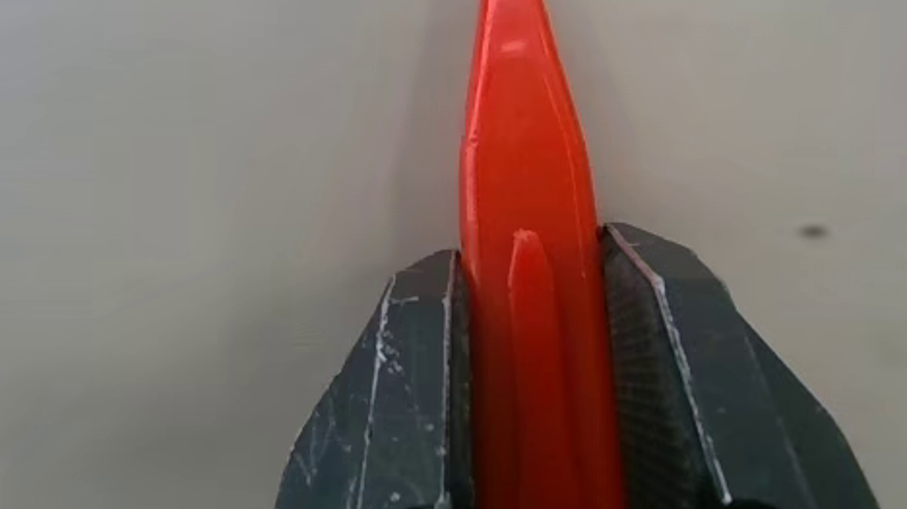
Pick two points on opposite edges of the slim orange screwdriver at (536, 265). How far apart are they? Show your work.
Real size ≈ 1.6 cm
Endpoints: (466, 274), (599, 257)
Size in the image = √((599 - 466)² + (274 - 257)²) = 134 px
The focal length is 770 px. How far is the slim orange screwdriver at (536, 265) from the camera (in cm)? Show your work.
Depth = focal length · real size / size in the image = 770 · 1.6 / 134 = 9.2 cm
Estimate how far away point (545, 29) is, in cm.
10.4
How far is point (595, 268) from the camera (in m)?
0.090
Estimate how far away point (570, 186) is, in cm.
9.3
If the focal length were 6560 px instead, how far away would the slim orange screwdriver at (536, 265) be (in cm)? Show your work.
Depth = focal length · real size / size in the image = 6560 · 1.6 / 134 = 78.3 cm
